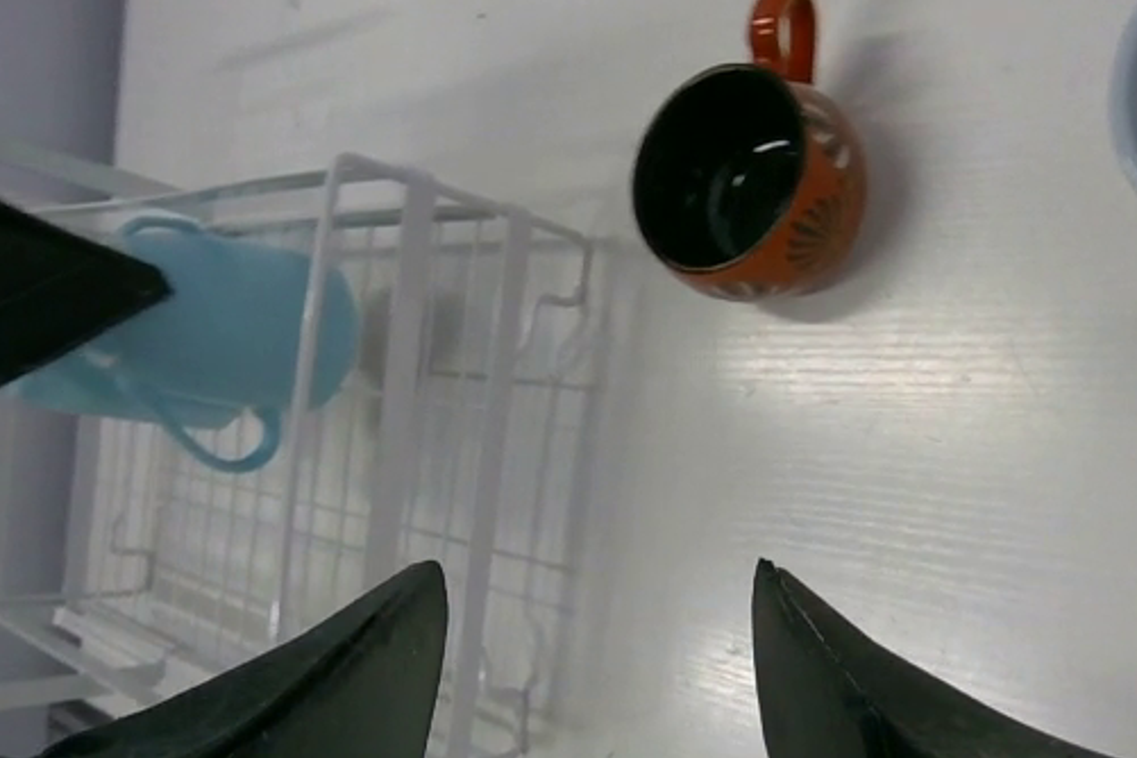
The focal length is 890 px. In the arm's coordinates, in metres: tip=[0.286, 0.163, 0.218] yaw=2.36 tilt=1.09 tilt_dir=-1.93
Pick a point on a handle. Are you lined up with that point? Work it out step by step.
Handle: at (781, 21)
Going straight down, the gripper lands at: (982, 558)
Error right in the picture: about -0.042 m
Error up in the picture: about 0.183 m
Picture right, in the arm's axes = (cos(yaw), sin(yaw)) = (cos(2.36), sin(2.36)) = (-0.710, 0.704)
Picture up, in the arm's axes = (-sin(yaw), cos(yaw)) = (-0.704, -0.710)
Move = error right * picture right + error up * picture up = -0.042 * (-0.710, 0.704) + 0.183 * (-0.704, -0.710) = (-0.099, -0.159) m
New position = tip + move = (0.286, 0.163) + (-0.099, -0.159) = (0.187, 0.004) m
Distance to move = sqrt((-0.099)^2 + (-0.159)^2) = 0.187 m
Lined up (within 0.02 m)? 0.187 >= 0.02, so no
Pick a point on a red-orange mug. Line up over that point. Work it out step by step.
Red-orange mug: at (752, 164)
Going straight down, the gripper lands at: (982, 558)
Error right in the picture: about -0.076 m
Error up in the picture: about 0.153 m
Picture right, in the arm's axes = (cos(yaw), sin(yaw)) = (cos(2.36), sin(2.36)) = (-0.710, 0.704)
Picture up, in the arm's axes = (-sin(yaw), cos(yaw)) = (-0.704, -0.710)
Move = error right * picture right + error up * picture up = -0.076 * (-0.710, 0.704) + 0.153 * (-0.704, -0.710) = (-0.054, -0.162) m
New position = tip + move = (0.286, 0.163) + (-0.054, -0.162) = (0.232, 0.001) m
Distance to move = sqrt((-0.054)^2 + (-0.162)^2) = 0.171 m
Lined up already (within 0.02 m)? 0.171 >= 0.02, so no
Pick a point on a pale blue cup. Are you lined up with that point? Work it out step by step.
Pale blue cup: at (207, 357)
Going straight down, the gripper lands at: (982, 558)
Error right in the picture: about -0.299 m
Error up in the picture: about 0.087 m
Picture right, in the arm's axes = (cos(yaw), sin(yaw)) = (cos(2.36), sin(2.36)) = (-0.710, 0.704)
Picture up, in the arm's axes = (-sin(yaw), cos(yaw)) = (-0.704, -0.710)
Move = error right * picture right + error up * picture up = -0.299 * (-0.710, 0.704) + 0.087 * (-0.704, -0.710) = (0.151, -0.272) m
New position = tip + move = (0.286, 0.163) + (0.151, -0.272) = (0.437, -0.109) m
Distance to move = sqrt(0.151^2 + (-0.272)^2) = 0.311 m
Lined up (within 0.02 m)? 0.311 >= 0.02, so no
